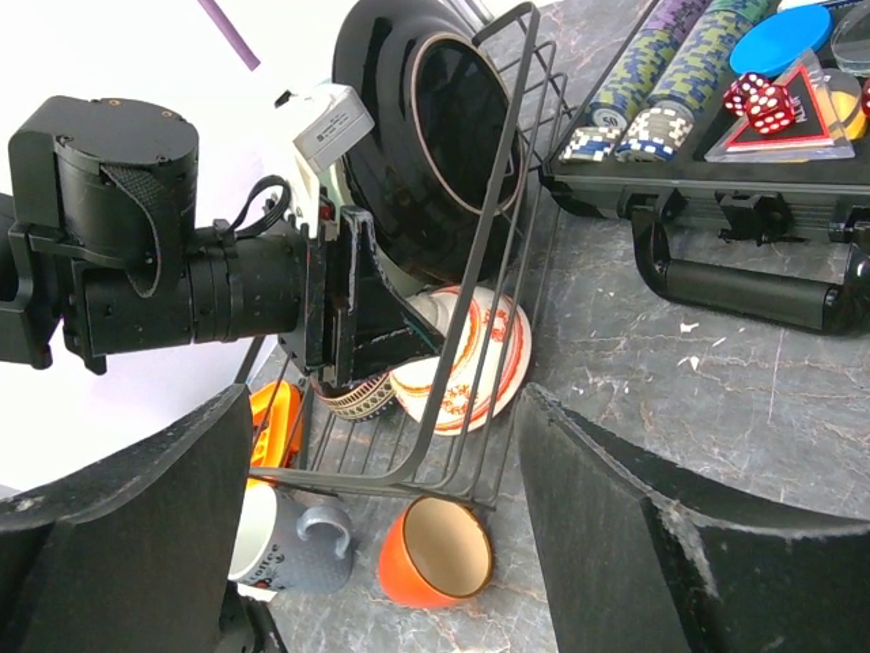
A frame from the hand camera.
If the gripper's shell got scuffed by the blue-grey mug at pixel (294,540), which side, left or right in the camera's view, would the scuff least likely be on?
Right

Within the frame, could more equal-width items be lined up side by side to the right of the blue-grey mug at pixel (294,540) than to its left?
Yes

